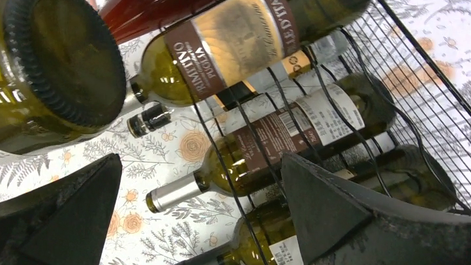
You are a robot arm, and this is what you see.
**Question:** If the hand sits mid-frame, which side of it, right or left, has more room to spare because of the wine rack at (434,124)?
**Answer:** Left

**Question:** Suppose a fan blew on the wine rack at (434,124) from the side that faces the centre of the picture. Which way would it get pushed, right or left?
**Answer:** Right

